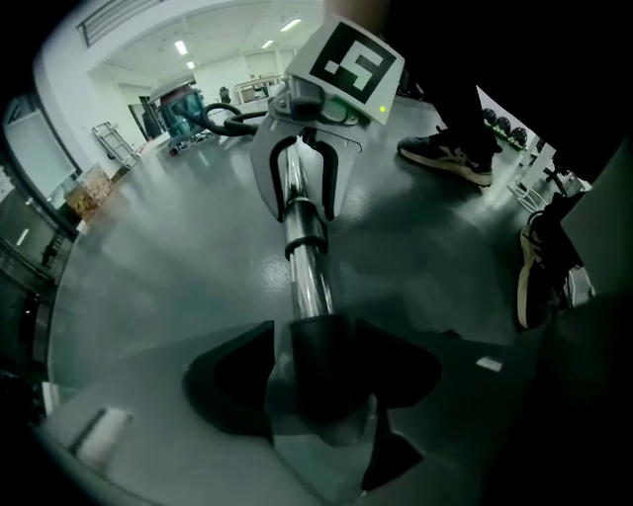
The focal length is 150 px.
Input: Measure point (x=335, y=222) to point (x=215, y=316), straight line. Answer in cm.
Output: 21.5 cm
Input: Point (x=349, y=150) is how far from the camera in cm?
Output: 13.6 cm
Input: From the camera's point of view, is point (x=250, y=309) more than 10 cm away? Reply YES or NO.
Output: YES
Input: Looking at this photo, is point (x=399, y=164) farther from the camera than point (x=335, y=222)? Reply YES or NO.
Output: YES
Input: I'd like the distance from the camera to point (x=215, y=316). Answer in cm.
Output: 15.9 cm
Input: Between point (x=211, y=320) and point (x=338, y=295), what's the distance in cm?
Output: 16.4 cm
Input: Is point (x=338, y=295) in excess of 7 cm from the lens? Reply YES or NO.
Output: YES
